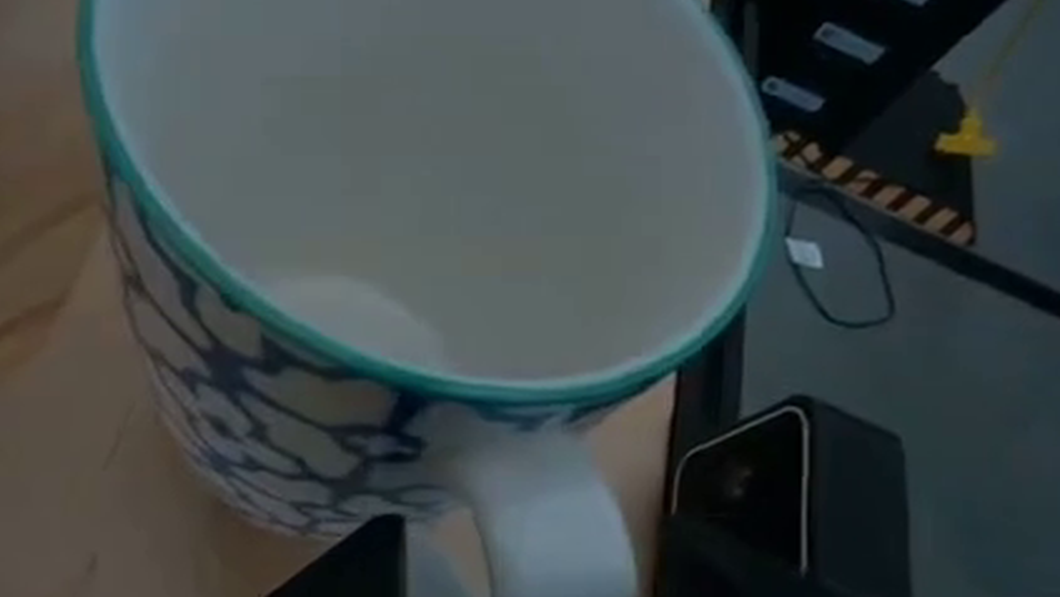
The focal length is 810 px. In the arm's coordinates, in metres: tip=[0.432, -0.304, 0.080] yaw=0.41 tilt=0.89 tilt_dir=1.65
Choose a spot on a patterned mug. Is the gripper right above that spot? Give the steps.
Patterned mug: at (409, 254)
Spot straight below the gripper: (541, 555)
Gap right in the image ~ -0.013 m
Gap up in the image ~ 0.065 m
Image right, in the arm's axes = (cos(yaw), sin(yaw)) = (cos(0.41), sin(0.41)) = (0.917, 0.399)
Image up, in the arm's axes = (-sin(yaw), cos(yaw)) = (-0.399, 0.917)
Move = gap right * image right + gap up * image up = -0.013 * (0.917, 0.399) + 0.065 * (-0.399, 0.917) = (-0.038, 0.054) m
New position = tip + move = (0.432, -0.304) + (-0.038, 0.054) = (0.394, -0.250) m
Length of the move = sqrt((-0.038)**2 + 0.054**2) = 0.066 m
Lined up (within 0.02 m)? 0.066 >= 0.02, so no
